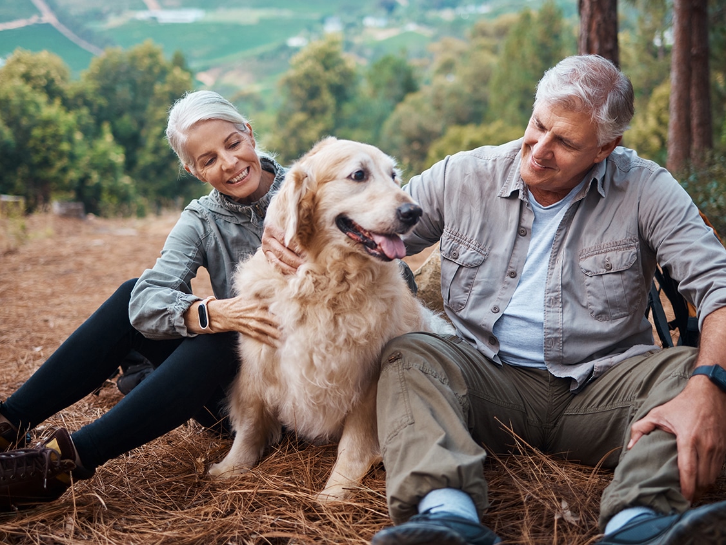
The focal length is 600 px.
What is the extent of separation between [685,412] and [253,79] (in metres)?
81.6

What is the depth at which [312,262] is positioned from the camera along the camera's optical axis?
93.8 inches

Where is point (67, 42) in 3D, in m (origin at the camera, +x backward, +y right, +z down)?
(-43.88, -21.62, -16.83)

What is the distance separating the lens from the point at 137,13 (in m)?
75.0

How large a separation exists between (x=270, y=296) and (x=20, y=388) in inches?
45.4

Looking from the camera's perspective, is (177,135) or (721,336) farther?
(177,135)

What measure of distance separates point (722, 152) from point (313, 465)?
30.4 feet

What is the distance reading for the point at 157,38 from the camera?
75.2 m

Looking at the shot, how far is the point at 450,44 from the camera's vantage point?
7732 cm

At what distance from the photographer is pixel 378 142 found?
47.5 meters

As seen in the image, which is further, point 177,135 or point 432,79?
point 432,79

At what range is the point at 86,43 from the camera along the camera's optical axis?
4782 centimetres

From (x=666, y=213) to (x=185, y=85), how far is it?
42.3 metres

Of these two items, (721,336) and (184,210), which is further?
(184,210)

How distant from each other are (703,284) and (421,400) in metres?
1.11

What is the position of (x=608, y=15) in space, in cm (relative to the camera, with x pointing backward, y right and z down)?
(-567, 234, -245)

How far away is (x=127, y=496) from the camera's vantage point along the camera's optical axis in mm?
2396

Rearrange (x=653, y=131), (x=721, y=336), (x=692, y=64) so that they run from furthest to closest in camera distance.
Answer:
(x=653, y=131), (x=692, y=64), (x=721, y=336)

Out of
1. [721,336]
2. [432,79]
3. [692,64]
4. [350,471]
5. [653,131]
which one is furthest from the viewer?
[432,79]

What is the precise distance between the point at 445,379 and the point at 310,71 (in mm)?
49200

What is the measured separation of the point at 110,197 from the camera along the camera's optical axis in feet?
86.9

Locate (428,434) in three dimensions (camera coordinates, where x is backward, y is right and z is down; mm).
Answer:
(-1936, 214, 526)

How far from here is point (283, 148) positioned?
48045 millimetres
